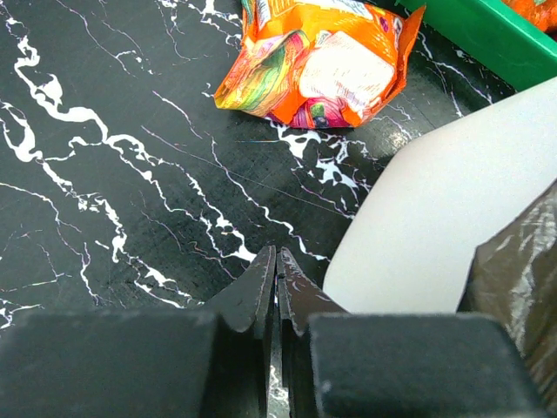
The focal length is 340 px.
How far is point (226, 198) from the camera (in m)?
0.27
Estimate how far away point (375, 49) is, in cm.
25.1
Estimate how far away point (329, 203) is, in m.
0.28
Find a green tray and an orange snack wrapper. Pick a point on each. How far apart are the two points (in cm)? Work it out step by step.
Green tray: at (501, 39), depth: about 26.3 cm
Orange snack wrapper: at (319, 63), depth: about 24.9 cm
Gap across the image: about 14.7 cm
Depth gap = 26.3 - 24.9 = 1.4 cm
Total distance = sqrt(gap across the image^2 + depth gap^2) = sqrt(14.7^2 + 1.4^2) = 14.8 cm
